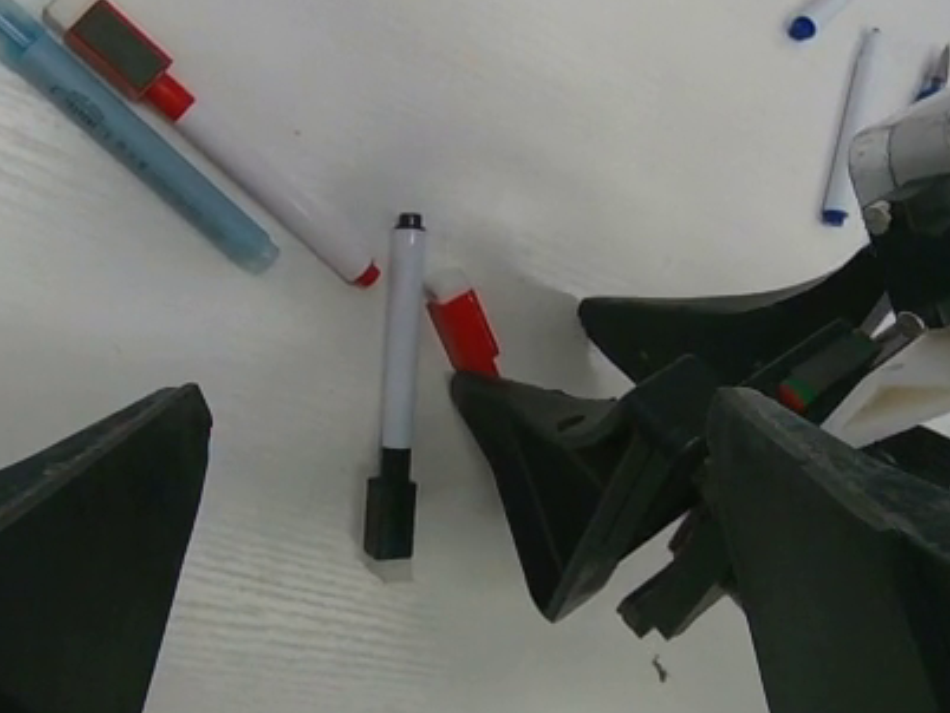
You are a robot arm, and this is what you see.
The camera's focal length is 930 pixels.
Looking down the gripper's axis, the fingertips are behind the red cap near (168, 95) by 0.113 m.
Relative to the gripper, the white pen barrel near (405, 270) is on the left.
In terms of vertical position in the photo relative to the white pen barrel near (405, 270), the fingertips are further down.
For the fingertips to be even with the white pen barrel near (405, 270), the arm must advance 0.103 m.
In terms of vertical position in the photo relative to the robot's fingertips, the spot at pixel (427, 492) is further down.
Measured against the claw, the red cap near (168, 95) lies left.
